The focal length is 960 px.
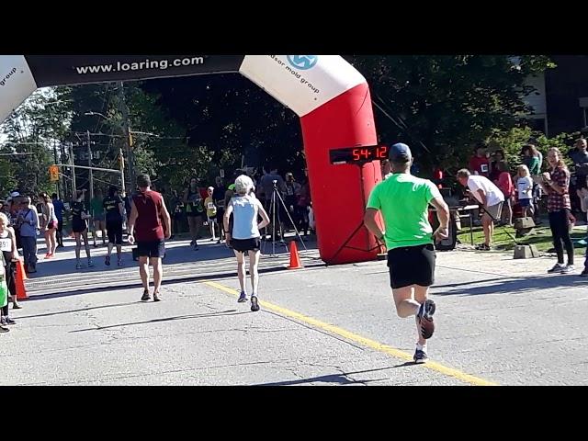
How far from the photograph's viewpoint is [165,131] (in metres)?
38.8

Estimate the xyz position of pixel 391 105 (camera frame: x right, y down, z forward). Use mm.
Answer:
(2643, -3114, 25984)

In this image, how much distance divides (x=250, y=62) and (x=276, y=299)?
221 inches

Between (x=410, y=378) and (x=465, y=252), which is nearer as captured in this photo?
(x=410, y=378)

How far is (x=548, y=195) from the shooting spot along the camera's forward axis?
14352 mm

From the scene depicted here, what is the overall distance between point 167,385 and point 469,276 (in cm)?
790

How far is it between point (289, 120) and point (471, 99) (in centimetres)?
515

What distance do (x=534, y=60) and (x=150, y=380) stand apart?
65.5 ft

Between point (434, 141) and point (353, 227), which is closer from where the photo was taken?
point (353, 227)

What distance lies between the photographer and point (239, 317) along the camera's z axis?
1237 cm

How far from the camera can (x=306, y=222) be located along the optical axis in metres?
26.2

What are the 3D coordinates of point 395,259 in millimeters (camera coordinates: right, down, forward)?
(889, 342, 8422)

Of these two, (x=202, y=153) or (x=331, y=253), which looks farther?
(x=202, y=153)

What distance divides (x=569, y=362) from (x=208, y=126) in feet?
68.4

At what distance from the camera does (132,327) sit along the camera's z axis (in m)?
12.1

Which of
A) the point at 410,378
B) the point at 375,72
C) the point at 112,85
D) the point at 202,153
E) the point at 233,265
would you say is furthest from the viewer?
the point at 112,85

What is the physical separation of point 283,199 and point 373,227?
16.6 m

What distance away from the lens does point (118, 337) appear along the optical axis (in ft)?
37.1

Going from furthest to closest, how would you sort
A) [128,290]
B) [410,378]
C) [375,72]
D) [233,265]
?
1. [375,72]
2. [233,265]
3. [128,290]
4. [410,378]

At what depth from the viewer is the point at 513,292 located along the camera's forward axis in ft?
42.1

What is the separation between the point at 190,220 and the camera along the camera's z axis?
26.5 metres

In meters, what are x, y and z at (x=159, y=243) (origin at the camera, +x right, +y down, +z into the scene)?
(-2.03, 0.35, 14.51)

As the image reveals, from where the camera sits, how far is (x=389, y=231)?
850cm
